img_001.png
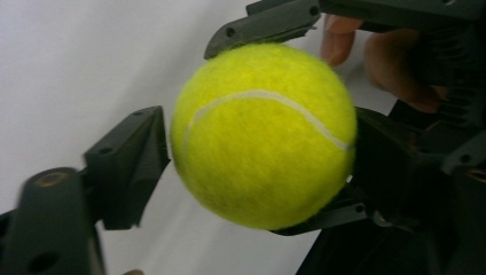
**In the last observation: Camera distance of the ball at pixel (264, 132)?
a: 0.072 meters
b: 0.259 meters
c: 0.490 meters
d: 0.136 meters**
a

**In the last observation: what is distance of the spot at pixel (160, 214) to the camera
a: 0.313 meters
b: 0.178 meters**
b

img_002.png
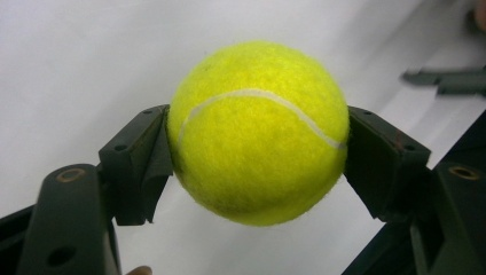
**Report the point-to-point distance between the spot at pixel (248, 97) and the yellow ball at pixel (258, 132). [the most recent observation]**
0.012 meters.

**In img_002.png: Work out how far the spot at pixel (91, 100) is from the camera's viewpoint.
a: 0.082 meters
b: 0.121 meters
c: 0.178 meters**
c

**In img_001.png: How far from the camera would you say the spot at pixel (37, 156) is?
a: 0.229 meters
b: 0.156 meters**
b

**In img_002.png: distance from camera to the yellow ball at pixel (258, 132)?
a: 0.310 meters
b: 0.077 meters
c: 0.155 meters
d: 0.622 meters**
b

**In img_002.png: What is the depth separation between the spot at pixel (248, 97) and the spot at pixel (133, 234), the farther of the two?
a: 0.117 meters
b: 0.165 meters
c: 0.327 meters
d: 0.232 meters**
a

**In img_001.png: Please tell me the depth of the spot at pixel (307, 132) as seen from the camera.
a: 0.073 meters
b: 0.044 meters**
a

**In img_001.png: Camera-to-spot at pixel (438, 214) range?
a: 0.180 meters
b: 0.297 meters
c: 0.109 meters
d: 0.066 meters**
d

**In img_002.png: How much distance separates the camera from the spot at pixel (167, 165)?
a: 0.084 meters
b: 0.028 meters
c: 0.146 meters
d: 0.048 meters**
a

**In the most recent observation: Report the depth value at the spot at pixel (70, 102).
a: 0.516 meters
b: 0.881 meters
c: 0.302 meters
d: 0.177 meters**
d

